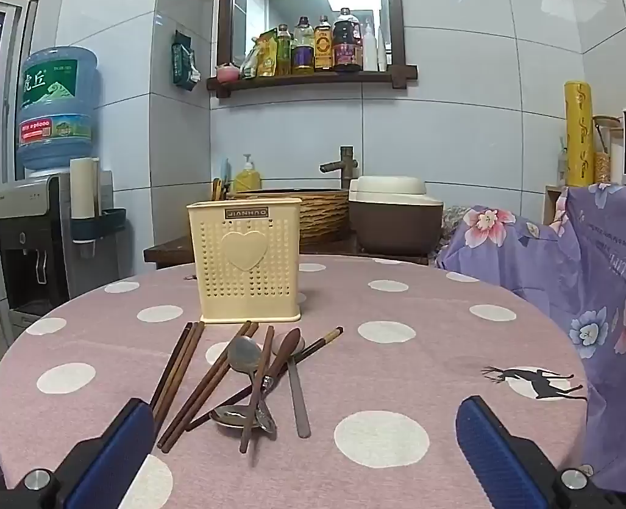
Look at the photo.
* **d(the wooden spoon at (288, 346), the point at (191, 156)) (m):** 1.099
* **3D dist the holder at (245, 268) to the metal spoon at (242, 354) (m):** 0.133
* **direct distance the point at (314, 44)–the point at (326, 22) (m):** 0.111
